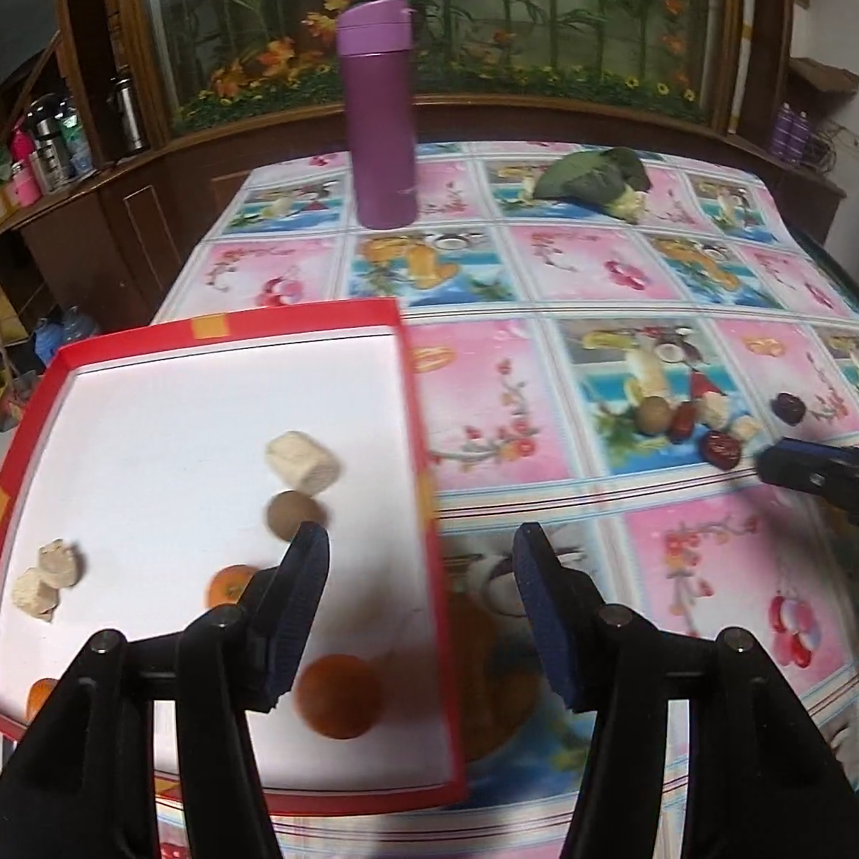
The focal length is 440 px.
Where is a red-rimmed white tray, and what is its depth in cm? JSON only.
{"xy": [136, 452], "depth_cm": 21.3}
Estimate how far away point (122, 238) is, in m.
1.033
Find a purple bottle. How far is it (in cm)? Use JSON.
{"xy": [376, 155], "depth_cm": 32.6}
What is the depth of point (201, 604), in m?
0.162
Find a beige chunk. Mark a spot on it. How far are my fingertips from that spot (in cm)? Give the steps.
Where the fingertips would meet: at (420, 531), depth ≈ 13.1 cm
Beige chunk: at (301, 462), depth ≈ 18.6 cm
Forward = object depth - fingertip depth = 18.6 - 13.1 = 5.5 cm
Right of the fingertips ≈ -5.2 cm
Down from the fingertips ≈ -1.5 cm
Straight-line distance = √(forward² + right² + down²) = √(5.5² + (-5.2)² + (-1.5)²) = 7.7 cm
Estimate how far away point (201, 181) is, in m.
1.064
